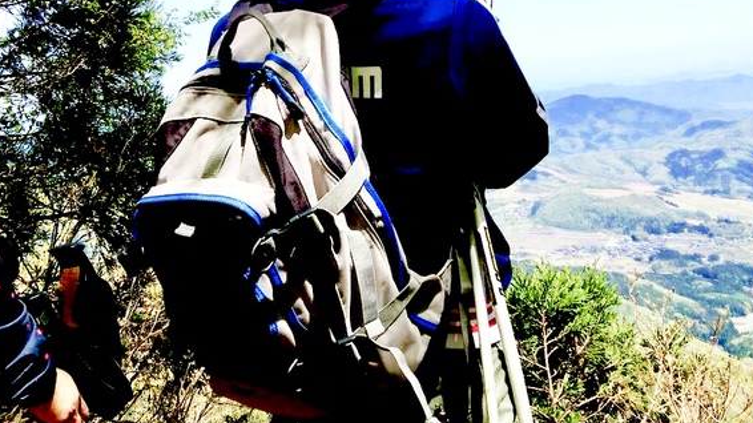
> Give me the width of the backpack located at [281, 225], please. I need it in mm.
312 mm.
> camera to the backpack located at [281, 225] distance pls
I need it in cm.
113.6 cm.
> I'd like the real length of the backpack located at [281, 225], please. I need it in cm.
52.6 cm.
